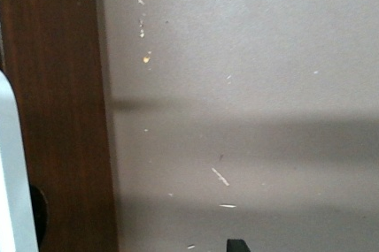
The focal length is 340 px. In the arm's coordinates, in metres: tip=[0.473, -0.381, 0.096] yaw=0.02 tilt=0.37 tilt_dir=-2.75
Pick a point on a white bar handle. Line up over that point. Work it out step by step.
White bar handle: at (14, 193)
Going straight down, the gripper lands at: (180, 170)
Gap right in the picture ≈ -0.023 m
Gap up in the picture ≈ 0.044 m (measured in the arm's xy plane; from this camera angle, the point appears below the landing spot)
Picture right, in the arm's axes = (cos(yaw), sin(yaw)) = (cos(0.02), sin(0.02)) = (1.000, 0.020)
Picture up, in the arm's axes = (-sin(yaw), cos(yaw)) = (-0.020, 1.000)
Move = gap right × picture right + gap up × picture up = -0.023 × (1.000, 0.020) + 0.044 × (-0.020, 1.000) = (-0.024, 0.044) m
New position = tip + move = (0.473, -0.381) + (-0.024, 0.044) = (0.449, -0.337) m
Length of the move = √((-0.024)² + 0.044²) = 0.050 m
Lined up to begin with (within 0.02 m)? 0.050 ≥ 0.02, so no
